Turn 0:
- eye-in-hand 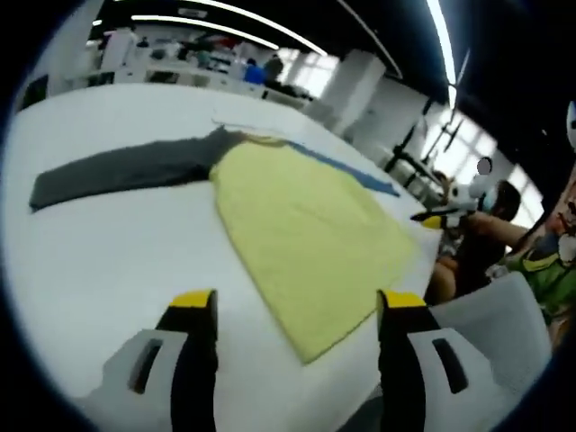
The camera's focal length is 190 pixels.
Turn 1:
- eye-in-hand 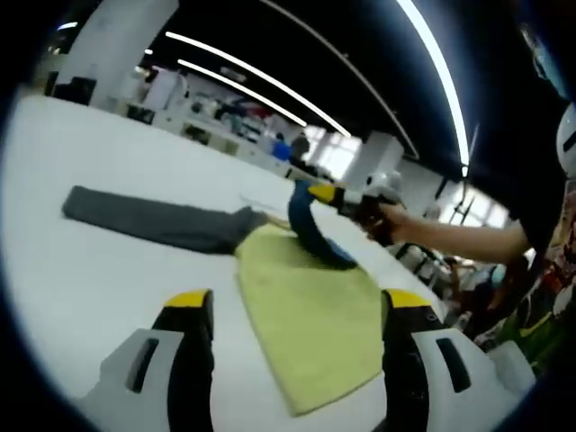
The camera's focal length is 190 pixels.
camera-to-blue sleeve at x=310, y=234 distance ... 38.5 cm
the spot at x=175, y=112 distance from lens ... 165.5 cm
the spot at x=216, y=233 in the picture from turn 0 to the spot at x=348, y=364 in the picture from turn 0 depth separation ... 5.9 cm
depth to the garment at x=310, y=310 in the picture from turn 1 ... 25.2 cm
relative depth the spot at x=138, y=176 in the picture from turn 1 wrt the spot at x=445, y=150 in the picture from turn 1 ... -281.7 cm
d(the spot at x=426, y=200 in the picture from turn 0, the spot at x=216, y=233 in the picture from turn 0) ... 238.6 cm
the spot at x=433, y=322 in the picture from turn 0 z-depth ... 6.2 cm
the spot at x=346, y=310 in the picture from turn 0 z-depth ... 17.9 cm
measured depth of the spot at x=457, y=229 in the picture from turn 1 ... 28.1 cm
